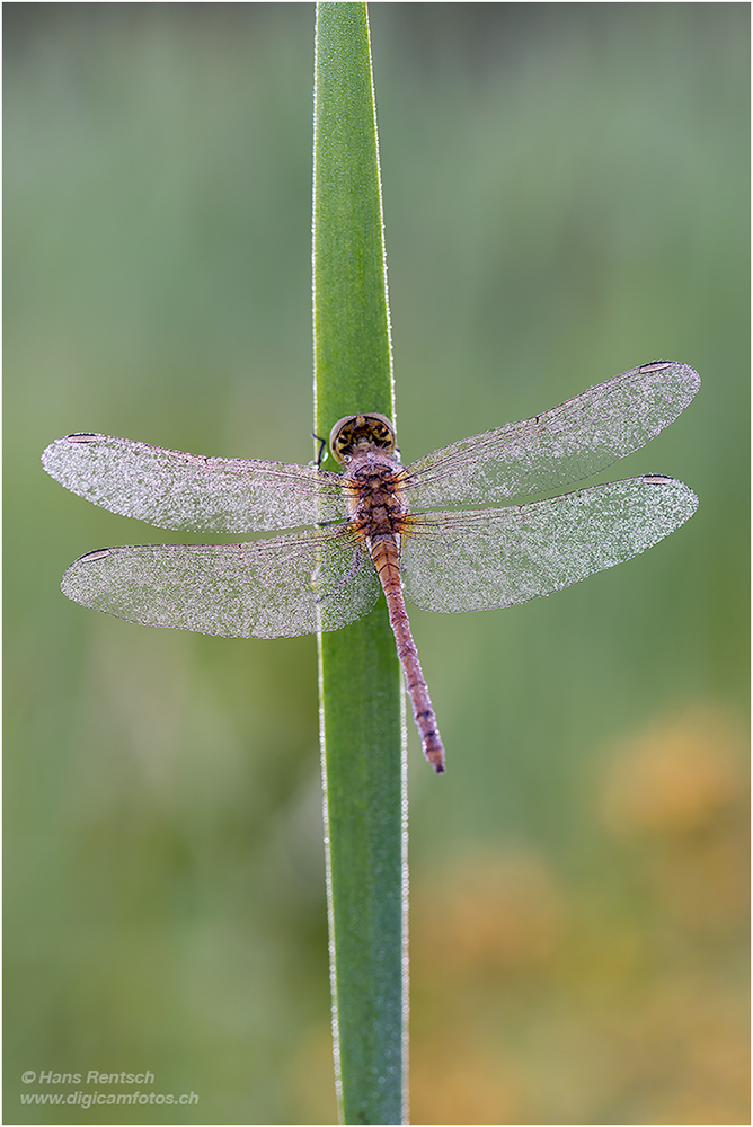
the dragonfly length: 2.2 inches
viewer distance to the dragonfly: 3.3 inches
